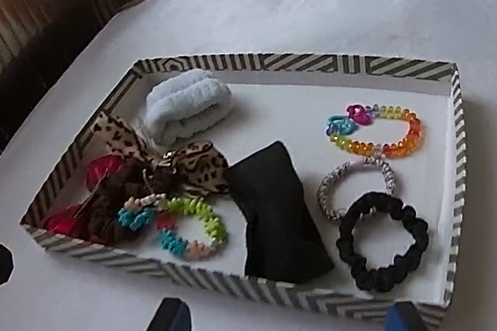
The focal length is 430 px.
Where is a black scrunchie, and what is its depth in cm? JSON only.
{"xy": [371, 280], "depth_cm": 25.4}
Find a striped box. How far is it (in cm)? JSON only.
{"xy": [387, 67], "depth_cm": 36.7}
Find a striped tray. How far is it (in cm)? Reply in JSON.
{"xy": [426, 77], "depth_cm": 36.0}
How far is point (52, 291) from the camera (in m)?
0.31
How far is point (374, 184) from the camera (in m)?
0.32
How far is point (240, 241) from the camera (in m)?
0.31
